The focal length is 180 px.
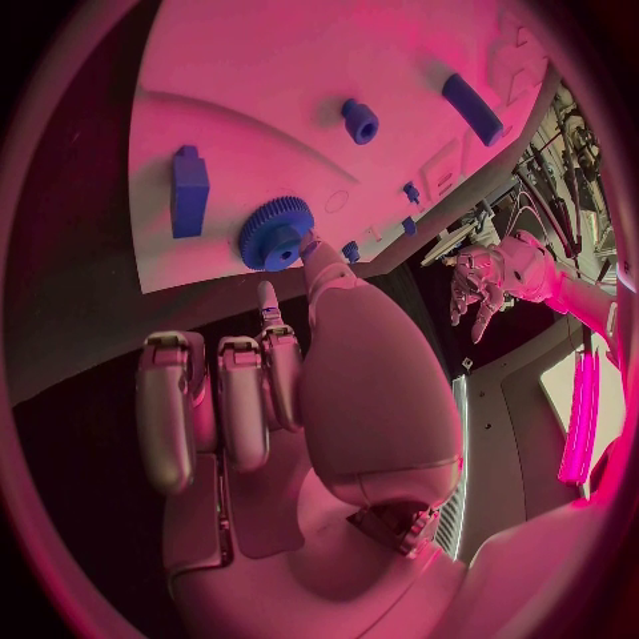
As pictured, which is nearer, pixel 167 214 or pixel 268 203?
pixel 167 214

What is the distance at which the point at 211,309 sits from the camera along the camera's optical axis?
19.9 centimetres

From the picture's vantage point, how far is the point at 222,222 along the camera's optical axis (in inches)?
3.88

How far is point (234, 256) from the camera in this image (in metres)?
0.13

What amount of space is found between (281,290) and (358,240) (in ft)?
0.43

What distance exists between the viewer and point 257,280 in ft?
0.68

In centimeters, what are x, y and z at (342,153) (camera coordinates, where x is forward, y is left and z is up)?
(8.5, -1.6, 7.6)

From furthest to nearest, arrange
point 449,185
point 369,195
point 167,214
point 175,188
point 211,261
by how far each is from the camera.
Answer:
1. point 449,185
2. point 369,195
3. point 211,261
4. point 167,214
5. point 175,188

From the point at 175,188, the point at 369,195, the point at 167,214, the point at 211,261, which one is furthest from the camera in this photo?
the point at 369,195

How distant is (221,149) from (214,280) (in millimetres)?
113

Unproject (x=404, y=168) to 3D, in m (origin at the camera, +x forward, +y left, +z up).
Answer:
(0.136, -0.086, 0.116)

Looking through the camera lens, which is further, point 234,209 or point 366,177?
point 366,177

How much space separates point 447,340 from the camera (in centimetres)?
243.5

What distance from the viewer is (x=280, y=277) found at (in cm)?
23.7

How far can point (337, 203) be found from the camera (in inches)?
5.70

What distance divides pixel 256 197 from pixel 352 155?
2.44 inches

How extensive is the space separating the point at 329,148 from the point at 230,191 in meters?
0.06

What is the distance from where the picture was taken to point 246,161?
0.07 meters

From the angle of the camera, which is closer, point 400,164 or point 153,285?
point 153,285

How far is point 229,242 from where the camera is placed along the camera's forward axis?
118mm

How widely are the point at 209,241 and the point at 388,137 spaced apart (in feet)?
0.45

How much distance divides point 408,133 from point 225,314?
265mm

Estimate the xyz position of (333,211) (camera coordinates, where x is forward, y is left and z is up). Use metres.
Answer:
(0.152, -0.018, 0.079)
